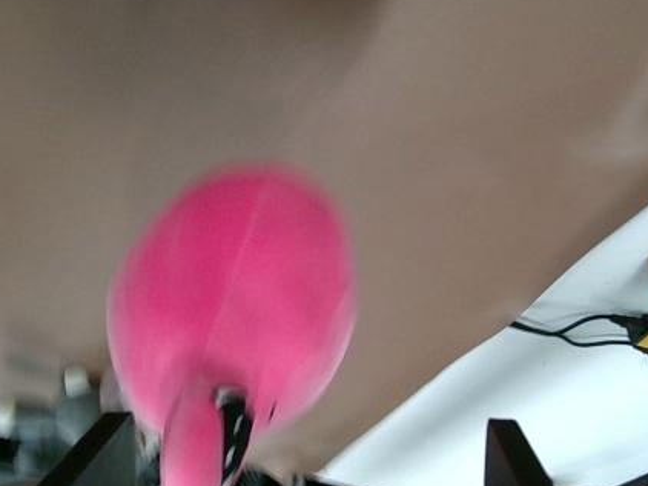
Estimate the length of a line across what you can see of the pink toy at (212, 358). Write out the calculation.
Actual size ≈ 11.6 cm
Edge pixels: (114, 287), (295, 419)
Size in pixels = √((295 − 114)² + (419 − 287)²) = 224 px
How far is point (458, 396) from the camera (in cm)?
101.7
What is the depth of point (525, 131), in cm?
60.8
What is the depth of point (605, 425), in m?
1.064
